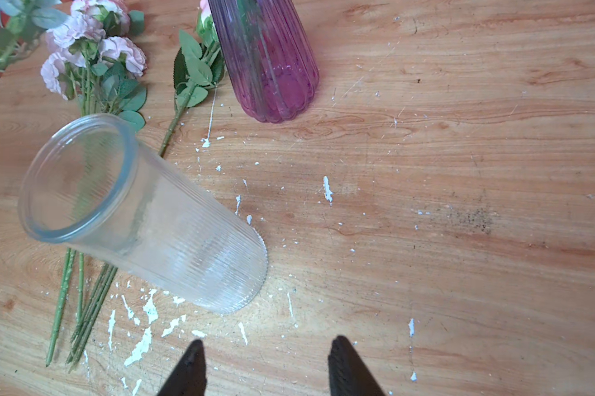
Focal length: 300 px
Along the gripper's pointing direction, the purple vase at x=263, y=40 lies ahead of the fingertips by 25.7 cm.
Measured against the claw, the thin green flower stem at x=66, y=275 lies left.
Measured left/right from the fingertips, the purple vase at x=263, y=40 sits 0.2 cm to the left.
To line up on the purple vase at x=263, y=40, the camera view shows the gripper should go up.
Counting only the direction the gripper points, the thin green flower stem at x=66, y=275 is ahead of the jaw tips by 22.5 cm.
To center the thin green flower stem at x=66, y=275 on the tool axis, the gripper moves 24.6 cm to the left and 18.1 cm down.
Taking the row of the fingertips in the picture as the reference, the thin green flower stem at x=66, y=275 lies above it.
